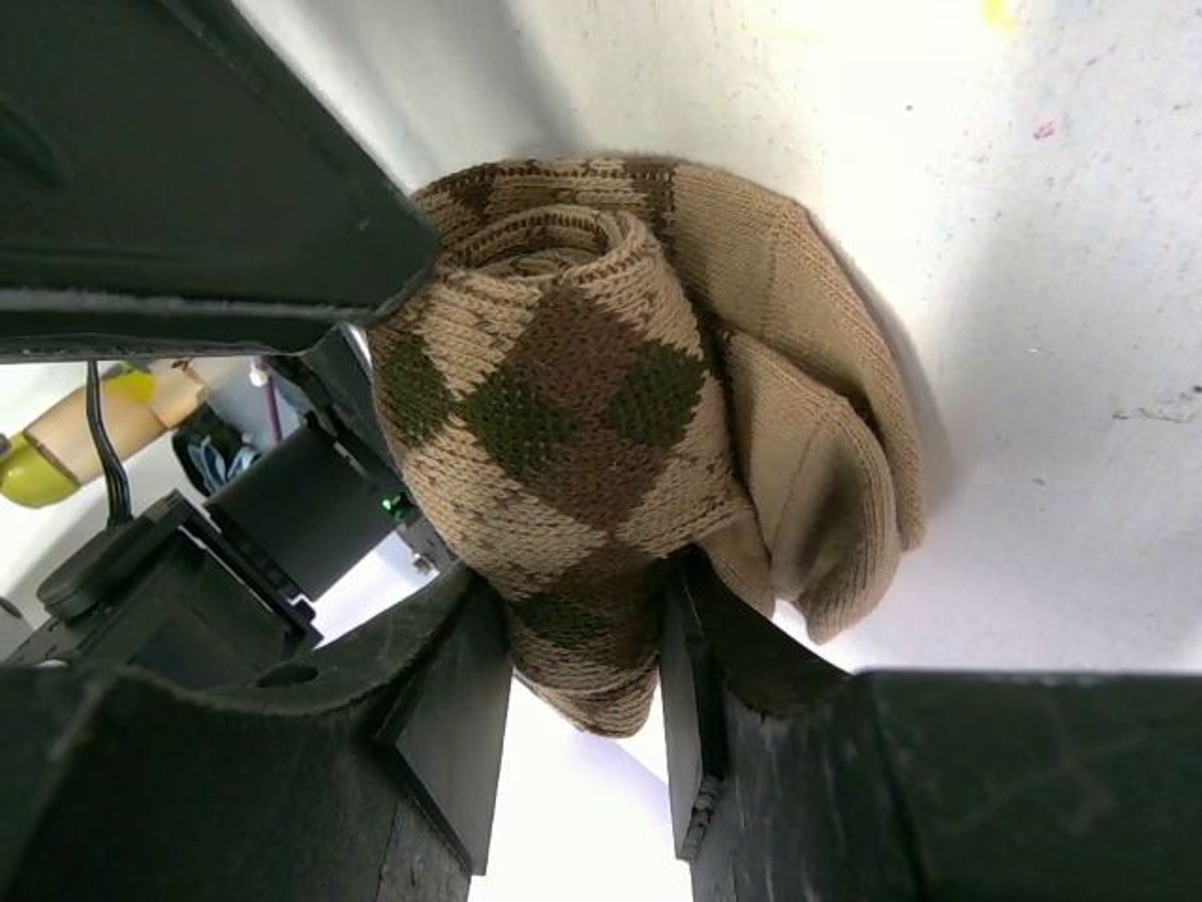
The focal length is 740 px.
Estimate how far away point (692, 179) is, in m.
0.09
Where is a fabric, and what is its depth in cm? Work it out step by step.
Pixel: (635, 367)
Opposite edges: (423, 509), (859, 302)
Size in the image = sqrt((859 - 423)^2 + (509 - 302)^2) = 483 px
Physical size ≈ 6.5 cm
Distance = focal length * physical size / size in the image = 740 * 6.5 / 483 = 10.0 cm
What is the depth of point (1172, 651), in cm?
9.6
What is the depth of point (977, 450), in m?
0.10
